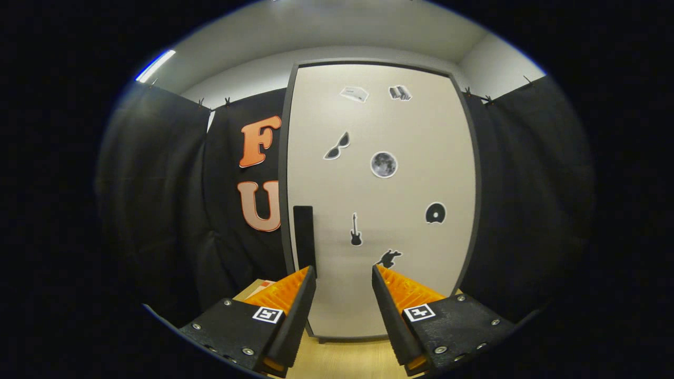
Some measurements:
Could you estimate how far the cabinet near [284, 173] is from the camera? 28.0 cm
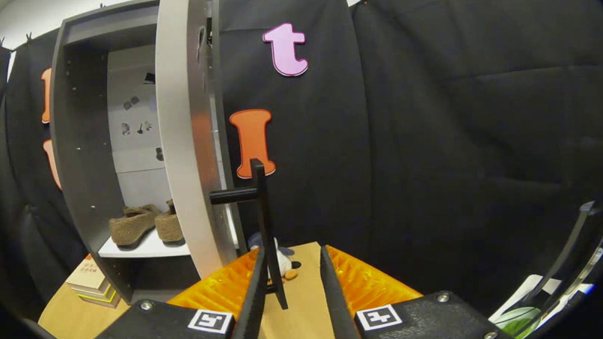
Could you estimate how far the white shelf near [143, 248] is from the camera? 43.1 cm
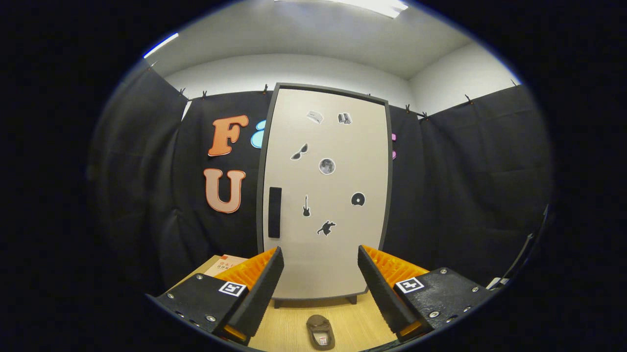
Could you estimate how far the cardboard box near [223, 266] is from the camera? 54.4 cm
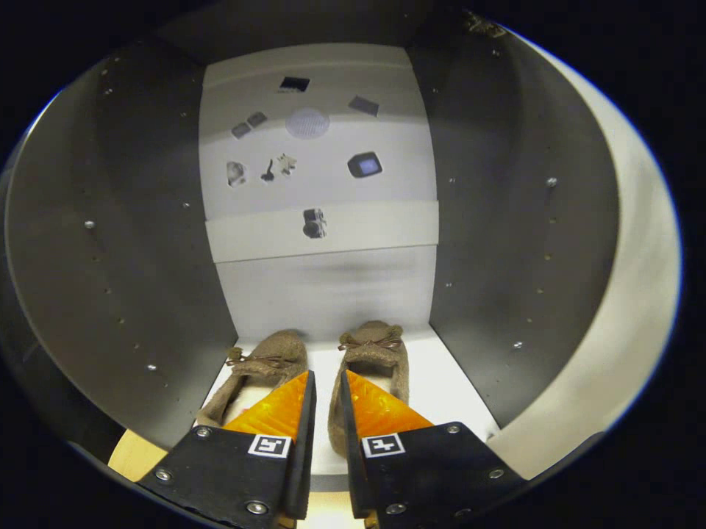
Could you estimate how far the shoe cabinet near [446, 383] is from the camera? 24.5 cm
